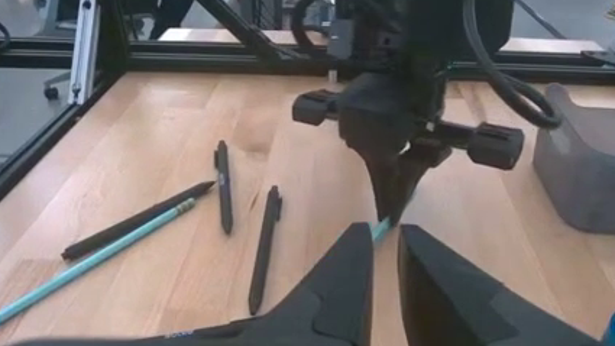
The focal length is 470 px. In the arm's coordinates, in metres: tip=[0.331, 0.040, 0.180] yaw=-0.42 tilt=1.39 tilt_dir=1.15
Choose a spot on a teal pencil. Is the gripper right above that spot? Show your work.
Teal pencil: pixel (34, 297)
Where the gripper would land: below the image
Error right in the image ≈ -0.221 m
Error up in the image ≈ 0.153 m
Image right, in the arm's axes = (cos(yaw), sin(yaw)) = (cos(-0.42), sin(-0.42)) = (0.913, -0.408)
Image up, in the arm's axes = (-sin(yaw), cos(yaw)) = (0.408, 0.913)
Move = error right × image right + error up × image up = -0.221 × (0.913, -0.408) + 0.153 × (0.408, 0.913) = (-0.139, 0.230) m
Goal = tip + move = (0.331, 0.040) + (-0.139, 0.230) = (0.192, 0.270) m
Length of the move = √((-0.139)² + 0.230²) = 0.269 m
Lined up (within 0.02 m)? 0.269 ≥ 0.02, so no
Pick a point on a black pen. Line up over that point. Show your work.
Black pen: pixel (274, 201)
Where the gripper would land: below the image
Error right in the image ≈ -0.064 m
Error up in the image ≈ 0.269 m
Image right, in the arm's axes = (cos(yaw), sin(yaw)) = (cos(-0.42), sin(-0.42)) = (0.913, -0.408)
Image up, in the arm's axes = (-sin(yaw), cos(yaw)) = (0.408, 0.913)
Move = error right × image right + error up × image up = -0.064 × (0.913, -0.408) + 0.269 × (0.408, 0.913) = (0.051, 0.272) m
Goal = tip + move = (0.331, 0.040) + (0.051, 0.272) = (0.382, 0.312) m
Length of the move = √(0.051² + 0.272²) = 0.277 m
Lined up to begin with (within 0.02 m)? 0.277 ≥ 0.02, so no
